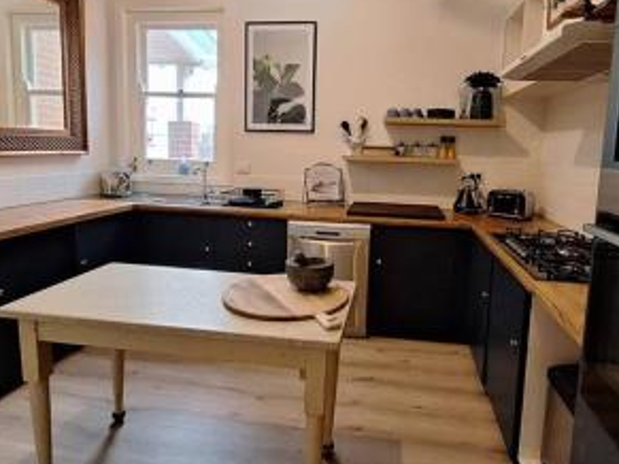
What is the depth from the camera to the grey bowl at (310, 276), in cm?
166.9
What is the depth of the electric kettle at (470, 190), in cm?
339.6
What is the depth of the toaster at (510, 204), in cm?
310.9
